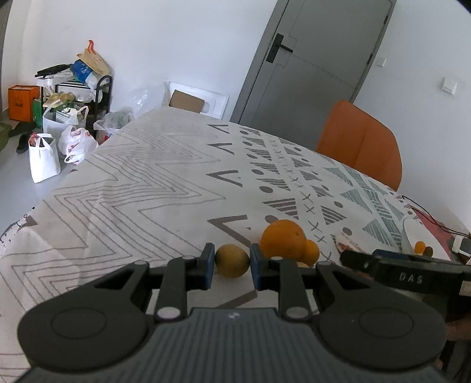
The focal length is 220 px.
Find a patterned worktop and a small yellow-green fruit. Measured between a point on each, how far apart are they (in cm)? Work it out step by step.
Patterned worktop: at (141, 188), depth ~ 20.8 cm
Small yellow-green fruit: at (232, 260), depth ~ 13.2 cm
Offset across the image ~ 10.3 cm
Depth offset = 20.8 - 13.2 = 7.6 cm
Total distance = sqrt(offset across the image**2 + depth offset**2) = sqrt(10.3**2 + 7.6**2) = 12.8 cm
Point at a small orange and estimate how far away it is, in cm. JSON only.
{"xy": [311, 252], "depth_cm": 19.8}
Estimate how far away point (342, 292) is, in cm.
6.6
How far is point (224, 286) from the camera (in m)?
0.159
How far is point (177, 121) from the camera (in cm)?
37.1
